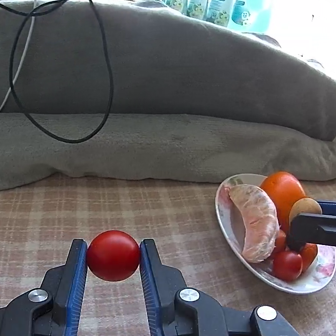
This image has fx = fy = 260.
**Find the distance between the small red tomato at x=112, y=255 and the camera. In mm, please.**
Approximately 106 mm.

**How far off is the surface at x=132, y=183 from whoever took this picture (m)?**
The depth is 0.315 m.

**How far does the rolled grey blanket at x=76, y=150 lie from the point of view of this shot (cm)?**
That's 25.6 cm.

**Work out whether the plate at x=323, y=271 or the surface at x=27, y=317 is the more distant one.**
The farther one is the plate at x=323, y=271.

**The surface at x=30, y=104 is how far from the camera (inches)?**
Looks like 10.2 in.

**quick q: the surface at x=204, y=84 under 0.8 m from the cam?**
yep

